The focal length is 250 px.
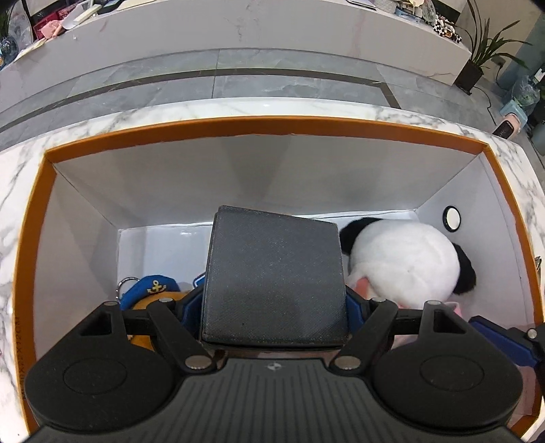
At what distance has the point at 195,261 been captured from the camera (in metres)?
0.187

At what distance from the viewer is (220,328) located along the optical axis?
0.325 feet

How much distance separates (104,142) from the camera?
0.096 m

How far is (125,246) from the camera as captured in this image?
184 mm

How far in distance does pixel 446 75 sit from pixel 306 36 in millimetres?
886

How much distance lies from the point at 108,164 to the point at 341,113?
4.82 inches

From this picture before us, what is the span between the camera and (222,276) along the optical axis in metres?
0.110

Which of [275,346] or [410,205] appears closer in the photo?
[275,346]

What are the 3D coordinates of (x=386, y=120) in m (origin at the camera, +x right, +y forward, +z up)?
(0.058, 0.113, 0.056)

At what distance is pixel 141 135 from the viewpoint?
9.9 centimetres

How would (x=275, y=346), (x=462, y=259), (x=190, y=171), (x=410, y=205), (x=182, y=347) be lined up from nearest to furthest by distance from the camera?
1. (x=182, y=347)
2. (x=275, y=346)
3. (x=190, y=171)
4. (x=462, y=259)
5. (x=410, y=205)

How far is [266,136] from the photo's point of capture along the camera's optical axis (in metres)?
0.115

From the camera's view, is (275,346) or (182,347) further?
(275,346)

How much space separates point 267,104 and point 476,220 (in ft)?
0.567

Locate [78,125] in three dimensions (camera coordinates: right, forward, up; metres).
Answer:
(-0.104, 0.097, 0.055)

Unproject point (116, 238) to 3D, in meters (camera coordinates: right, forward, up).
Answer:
(-0.130, 0.181, -0.007)

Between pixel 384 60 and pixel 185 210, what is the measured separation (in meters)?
1.382

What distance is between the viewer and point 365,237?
15.8 cm

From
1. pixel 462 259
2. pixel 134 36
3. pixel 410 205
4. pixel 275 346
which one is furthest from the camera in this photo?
pixel 134 36

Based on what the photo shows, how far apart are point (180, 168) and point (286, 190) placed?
6.9 centimetres

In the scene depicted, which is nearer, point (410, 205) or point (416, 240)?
point (416, 240)

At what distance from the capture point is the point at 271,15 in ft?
2.651

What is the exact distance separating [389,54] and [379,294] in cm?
137.7
